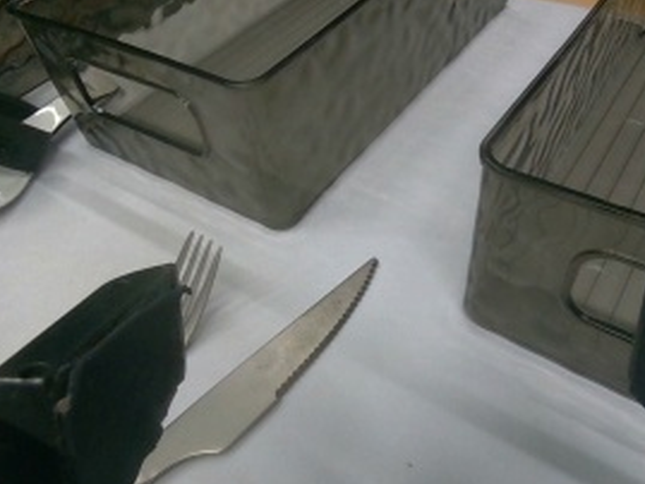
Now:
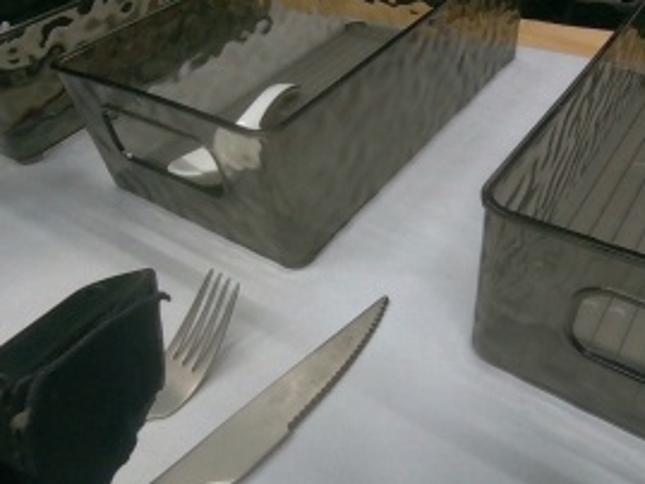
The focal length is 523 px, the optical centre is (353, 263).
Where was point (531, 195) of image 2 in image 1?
[528, 152]
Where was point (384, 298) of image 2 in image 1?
[373, 260]
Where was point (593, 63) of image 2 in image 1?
[594, 12]
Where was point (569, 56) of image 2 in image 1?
[562, 5]
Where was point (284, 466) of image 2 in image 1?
[272, 433]
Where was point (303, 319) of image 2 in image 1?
[289, 283]
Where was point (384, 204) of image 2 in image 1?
[372, 162]
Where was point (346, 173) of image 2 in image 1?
[332, 129]
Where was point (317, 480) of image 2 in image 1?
[307, 447]
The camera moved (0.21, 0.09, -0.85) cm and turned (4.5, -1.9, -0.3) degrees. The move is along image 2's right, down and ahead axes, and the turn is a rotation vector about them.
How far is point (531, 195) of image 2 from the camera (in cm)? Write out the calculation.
Match in image 1: (528, 152)
Lens distortion: small
Without the rotation = (528, 152) rotated by (-4.5, 1.9, 0.3) degrees = (545, 194)
Disparity in x = 545 − 531 = 14 px
Pixels from centre = 545 − 353 = 192 px
Depth = (focal length × move right − pixels from centre × move ahead) ÷ disparity = (523 × 0.21 − 192 × (-0.85)) ÷ 14 = (109.83 − (-163.2)) ÷ 14 = 273.03 ÷ 14 = 19.5 cm
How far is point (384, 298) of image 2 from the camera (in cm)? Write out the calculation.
Match in image 1: (373, 260)
Lens distortion: small
Without the rotation = (373, 260) rotated by (-4.5, 1.9, 0.3) degrees = (390, 301)
Disparity in x = 390 − 384 = 6 px, too small to triangulate
Depth by eye ≈ 22.8 cm
